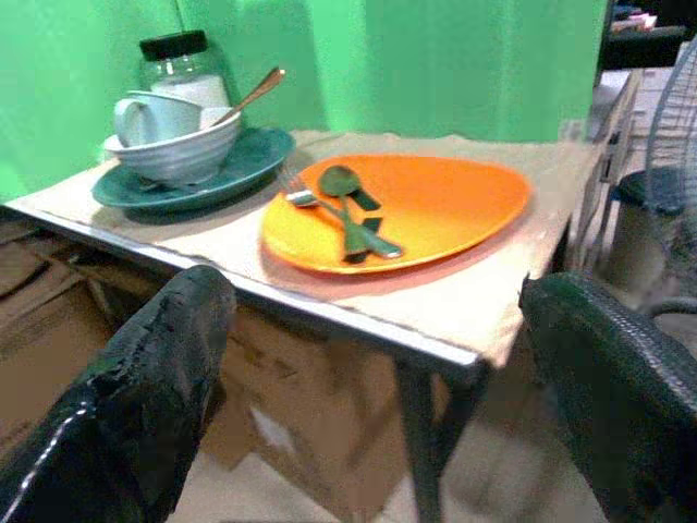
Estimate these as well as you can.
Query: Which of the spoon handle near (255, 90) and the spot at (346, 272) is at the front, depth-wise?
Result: the spot at (346, 272)
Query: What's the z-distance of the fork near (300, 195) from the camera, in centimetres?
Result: about 39.9 centimetres
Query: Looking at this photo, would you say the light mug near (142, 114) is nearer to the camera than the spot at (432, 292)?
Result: nope
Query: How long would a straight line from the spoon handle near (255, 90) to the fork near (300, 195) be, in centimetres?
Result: about 17.0 centimetres
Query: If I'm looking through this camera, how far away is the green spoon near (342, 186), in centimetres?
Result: about 41.3 centimetres
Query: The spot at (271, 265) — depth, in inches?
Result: about 12.9 inches
